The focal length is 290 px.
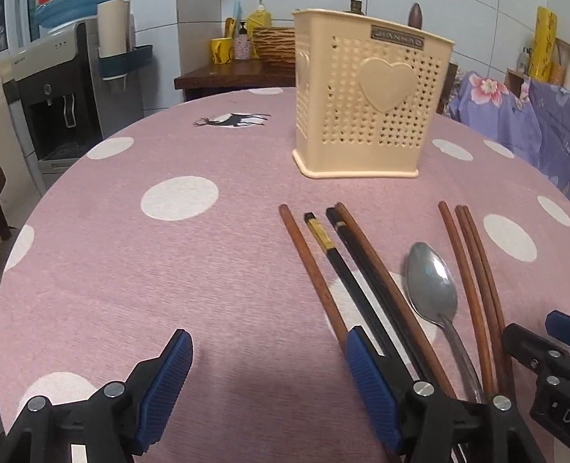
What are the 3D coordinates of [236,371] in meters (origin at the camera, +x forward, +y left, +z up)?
(0.128, 0.023, -0.068)

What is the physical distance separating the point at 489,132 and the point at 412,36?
67.0cm

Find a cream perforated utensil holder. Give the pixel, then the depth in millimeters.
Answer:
(368, 96), 221 millimeters

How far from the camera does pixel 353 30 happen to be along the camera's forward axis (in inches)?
7.11

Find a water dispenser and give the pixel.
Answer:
[70,82]

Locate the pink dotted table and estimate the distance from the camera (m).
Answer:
(174, 271), 0.176 m

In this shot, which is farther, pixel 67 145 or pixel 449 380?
pixel 67 145

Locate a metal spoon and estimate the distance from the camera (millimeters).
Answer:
[431,280], 156 millimeters

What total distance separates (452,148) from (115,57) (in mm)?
786

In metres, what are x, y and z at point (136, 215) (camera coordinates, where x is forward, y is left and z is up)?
(0.219, 0.123, 0.015)

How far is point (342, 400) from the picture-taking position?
4.65 inches

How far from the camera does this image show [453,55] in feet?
3.026

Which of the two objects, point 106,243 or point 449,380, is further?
point 106,243

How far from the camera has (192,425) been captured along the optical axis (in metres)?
0.104

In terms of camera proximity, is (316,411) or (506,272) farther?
(506,272)

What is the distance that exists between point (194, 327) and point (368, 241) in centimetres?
12.8

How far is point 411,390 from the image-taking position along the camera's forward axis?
0.068 m

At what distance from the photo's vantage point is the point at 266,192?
0.249 m

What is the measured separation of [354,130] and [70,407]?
269 millimetres

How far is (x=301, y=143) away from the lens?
0.276m

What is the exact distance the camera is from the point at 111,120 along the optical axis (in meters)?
0.710
